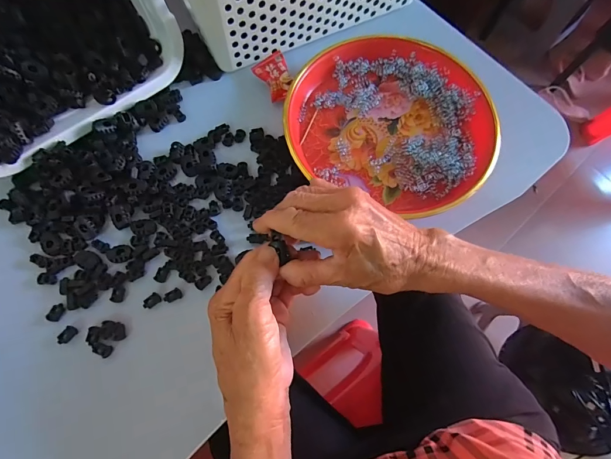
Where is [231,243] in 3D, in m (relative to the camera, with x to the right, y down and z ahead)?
(-0.072, 0.014, 0.321)

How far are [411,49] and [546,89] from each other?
135.2cm

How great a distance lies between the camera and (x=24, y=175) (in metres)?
0.326

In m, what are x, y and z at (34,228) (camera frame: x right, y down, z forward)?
(-0.257, -0.001, 0.313)

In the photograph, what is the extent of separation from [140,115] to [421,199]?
1.021 ft

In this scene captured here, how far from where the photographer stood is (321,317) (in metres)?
0.309

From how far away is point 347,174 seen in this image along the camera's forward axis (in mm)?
351

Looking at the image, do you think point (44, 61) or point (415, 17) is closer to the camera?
point (44, 61)

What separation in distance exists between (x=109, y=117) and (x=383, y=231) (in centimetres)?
30.5

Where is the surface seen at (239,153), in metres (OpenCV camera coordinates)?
(-0.071, -0.082, 0.356)

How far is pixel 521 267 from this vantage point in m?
0.252

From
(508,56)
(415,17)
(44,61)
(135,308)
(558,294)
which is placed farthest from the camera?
(508,56)

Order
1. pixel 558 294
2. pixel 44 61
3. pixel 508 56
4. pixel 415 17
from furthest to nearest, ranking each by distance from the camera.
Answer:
pixel 508 56
pixel 415 17
pixel 44 61
pixel 558 294

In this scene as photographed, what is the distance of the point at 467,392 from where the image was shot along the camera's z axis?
438 millimetres

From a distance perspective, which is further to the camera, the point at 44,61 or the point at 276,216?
the point at 44,61

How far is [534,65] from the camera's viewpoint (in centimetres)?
135.4

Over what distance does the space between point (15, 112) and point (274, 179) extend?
10.58 inches

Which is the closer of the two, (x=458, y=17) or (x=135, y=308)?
(x=135, y=308)

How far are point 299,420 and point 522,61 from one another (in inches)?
62.74

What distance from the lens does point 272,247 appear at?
0.255m

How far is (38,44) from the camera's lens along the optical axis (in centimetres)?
33.0

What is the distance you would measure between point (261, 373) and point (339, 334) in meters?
0.721

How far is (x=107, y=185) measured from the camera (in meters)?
0.325
